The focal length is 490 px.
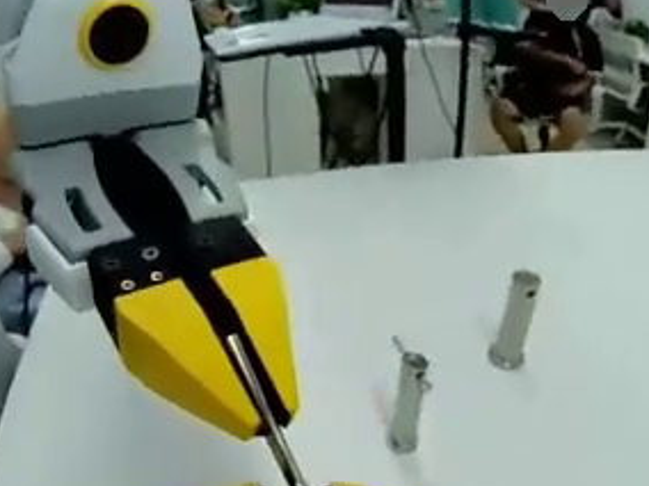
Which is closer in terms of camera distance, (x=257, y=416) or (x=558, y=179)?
(x=257, y=416)

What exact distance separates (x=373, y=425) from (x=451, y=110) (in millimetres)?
2006

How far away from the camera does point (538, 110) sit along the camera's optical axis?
2.174m

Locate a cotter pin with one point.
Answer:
(286, 459)

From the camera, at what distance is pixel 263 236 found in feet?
1.528

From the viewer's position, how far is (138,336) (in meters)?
0.115

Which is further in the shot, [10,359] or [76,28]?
[10,359]

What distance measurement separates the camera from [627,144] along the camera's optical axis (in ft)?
10.241

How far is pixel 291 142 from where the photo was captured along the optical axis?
199.5 centimetres

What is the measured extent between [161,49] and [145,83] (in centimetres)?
1.4

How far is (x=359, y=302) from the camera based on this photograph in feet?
1.212

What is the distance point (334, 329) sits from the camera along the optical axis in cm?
34.2

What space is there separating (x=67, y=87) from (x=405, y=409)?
0.681 ft

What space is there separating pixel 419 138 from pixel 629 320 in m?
1.866

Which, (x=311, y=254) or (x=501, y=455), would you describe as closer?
(x=501, y=455)

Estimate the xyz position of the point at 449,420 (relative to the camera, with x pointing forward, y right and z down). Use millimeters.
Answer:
(263, 74, 102)

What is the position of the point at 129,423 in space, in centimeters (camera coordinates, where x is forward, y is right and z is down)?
(26.2, -11.7, 10.9)

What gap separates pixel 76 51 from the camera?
5.55 inches
